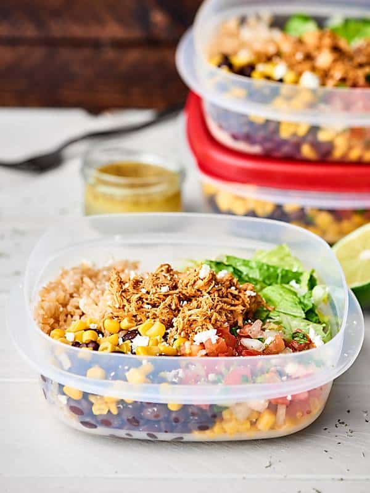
how long the shredded chicken at pixel (182,299) in real life
A) 75 millimetres
B) 161 millimetres
A
Give me the depth of the glass mason jar at pixel (130,180).
A) 752 millimetres
B) 1274 millimetres
C) 444 millimetres
D) 2158 millimetres
A
Which thing is bigger actually, the glass mason jar at pixel (130,180) or the container rim at pixel (183,215)?
A) the container rim
B) the glass mason jar
A
How far is the container rim at pixel (183,215) from the glass mason jar at pixel (130,180)?
A) 24 millimetres
B) 92 millimetres
C) 47 millimetres
D) 12 millimetres
B
